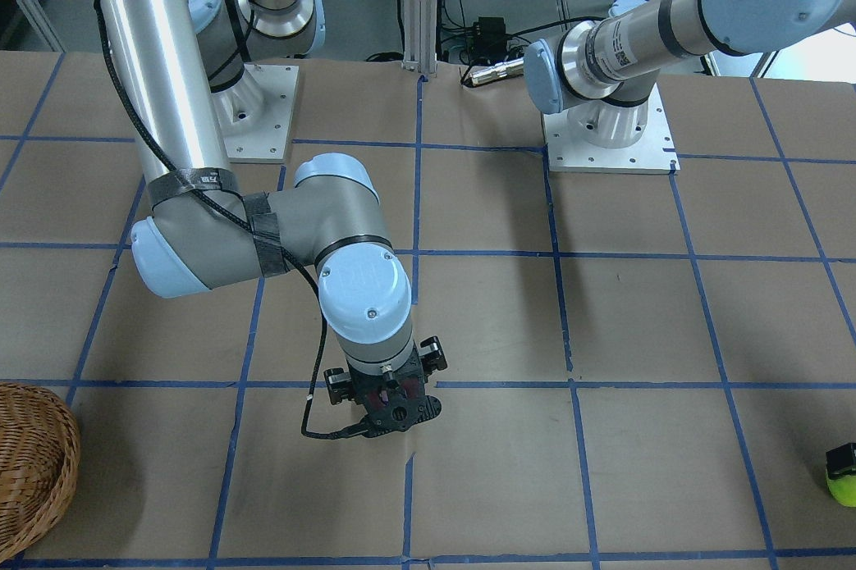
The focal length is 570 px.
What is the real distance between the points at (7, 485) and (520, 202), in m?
0.861
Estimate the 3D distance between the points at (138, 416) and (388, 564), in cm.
41.1
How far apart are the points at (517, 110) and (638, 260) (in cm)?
40.2
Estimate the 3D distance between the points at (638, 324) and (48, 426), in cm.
86.7
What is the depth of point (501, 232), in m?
0.999
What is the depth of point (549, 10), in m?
2.374
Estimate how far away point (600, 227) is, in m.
1.019
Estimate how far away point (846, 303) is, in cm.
95.4
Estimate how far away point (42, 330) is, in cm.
86.7
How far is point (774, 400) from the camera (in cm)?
86.7
